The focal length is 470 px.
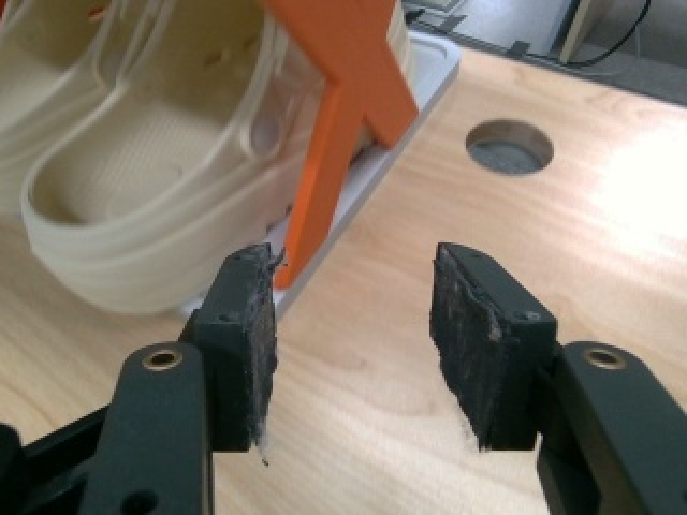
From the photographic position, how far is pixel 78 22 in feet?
0.875

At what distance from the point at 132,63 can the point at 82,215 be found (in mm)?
82

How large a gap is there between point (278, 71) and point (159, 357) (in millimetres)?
148

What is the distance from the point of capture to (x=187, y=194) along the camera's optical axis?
182mm

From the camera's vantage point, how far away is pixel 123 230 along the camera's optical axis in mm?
172

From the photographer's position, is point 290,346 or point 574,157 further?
point 574,157

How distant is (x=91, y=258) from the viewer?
17.5 centimetres

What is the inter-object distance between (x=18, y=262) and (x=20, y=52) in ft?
0.399

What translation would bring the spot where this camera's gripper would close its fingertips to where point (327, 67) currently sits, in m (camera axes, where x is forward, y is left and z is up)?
(0.054, 0.008, 0.074)

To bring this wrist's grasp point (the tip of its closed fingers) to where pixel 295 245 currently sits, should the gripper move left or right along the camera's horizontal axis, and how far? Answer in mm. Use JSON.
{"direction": "left", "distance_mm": 23}

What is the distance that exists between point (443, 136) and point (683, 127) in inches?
5.46

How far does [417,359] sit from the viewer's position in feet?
0.670

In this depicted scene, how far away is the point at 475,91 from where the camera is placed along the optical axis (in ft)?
1.028

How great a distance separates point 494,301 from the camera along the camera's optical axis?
8.1 cm

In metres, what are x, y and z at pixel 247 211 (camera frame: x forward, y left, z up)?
(0.208, 0.043, 0.021)

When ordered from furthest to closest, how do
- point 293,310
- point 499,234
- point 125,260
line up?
point 499,234
point 293,310
point 125,260

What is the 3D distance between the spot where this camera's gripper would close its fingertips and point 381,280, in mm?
117

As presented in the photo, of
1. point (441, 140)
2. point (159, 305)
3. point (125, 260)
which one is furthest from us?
point (441, 140)

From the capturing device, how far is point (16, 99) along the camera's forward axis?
0.255m

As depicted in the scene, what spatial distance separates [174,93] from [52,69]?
0.313 feet

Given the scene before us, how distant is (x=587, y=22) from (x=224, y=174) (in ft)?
5.384

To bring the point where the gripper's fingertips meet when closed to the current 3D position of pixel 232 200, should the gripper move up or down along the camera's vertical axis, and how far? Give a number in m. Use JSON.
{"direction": "up", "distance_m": 0.031}

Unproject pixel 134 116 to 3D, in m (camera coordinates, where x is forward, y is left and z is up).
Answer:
(0.223, 0.103, 0.069)

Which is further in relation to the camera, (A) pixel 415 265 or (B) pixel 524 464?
(A) pixel 415 265

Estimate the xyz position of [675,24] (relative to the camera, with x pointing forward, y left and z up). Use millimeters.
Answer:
(1530, -1047, 738)

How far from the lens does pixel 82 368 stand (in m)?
0.206

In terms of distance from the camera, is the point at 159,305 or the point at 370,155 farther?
the point at 370,155
